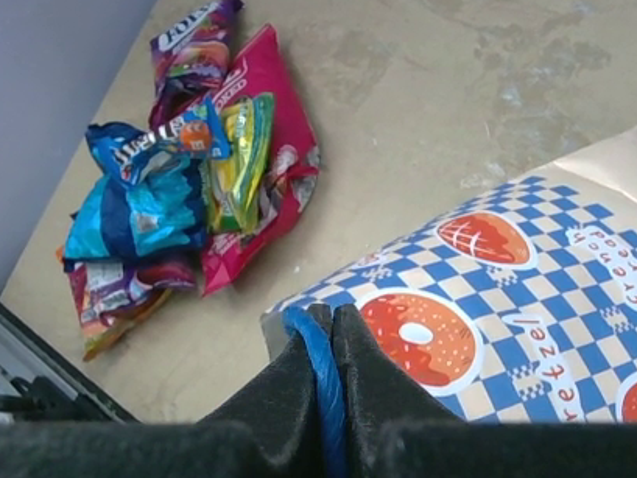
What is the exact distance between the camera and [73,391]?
2.370 ft

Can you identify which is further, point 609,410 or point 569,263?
point 569,263

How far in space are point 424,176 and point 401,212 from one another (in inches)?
1.60

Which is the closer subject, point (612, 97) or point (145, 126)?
point (612, 97)

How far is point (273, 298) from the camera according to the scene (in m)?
0.626

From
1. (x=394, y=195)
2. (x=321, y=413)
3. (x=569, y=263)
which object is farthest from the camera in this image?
(x=394, y=195)

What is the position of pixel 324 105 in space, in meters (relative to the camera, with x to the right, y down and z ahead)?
(0.007, -0.144, 0.664)

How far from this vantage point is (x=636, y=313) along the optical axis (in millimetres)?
262

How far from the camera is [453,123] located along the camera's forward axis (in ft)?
1.918

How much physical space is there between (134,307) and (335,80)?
325mm

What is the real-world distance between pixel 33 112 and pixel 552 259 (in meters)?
0.738

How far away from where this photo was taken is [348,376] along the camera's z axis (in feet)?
0.318

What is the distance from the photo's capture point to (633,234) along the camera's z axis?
0.969 ft

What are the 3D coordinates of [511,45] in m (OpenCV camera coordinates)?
(0.184, -0.184, 0.579)

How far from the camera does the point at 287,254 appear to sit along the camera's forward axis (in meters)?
0.633

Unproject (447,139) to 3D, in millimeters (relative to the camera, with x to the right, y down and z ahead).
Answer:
(124, -95, 583)

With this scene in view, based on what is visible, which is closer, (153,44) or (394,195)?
(394,195)

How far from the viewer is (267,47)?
26.77 inches

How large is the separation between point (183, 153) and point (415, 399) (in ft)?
1.777

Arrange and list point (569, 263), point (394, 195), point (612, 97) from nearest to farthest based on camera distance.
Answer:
point (569, 263), point (612, 97), point (394, 195)

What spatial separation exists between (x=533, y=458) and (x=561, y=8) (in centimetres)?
62.0

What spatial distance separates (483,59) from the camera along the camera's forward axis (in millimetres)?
589

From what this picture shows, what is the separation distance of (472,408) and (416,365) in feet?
0.082
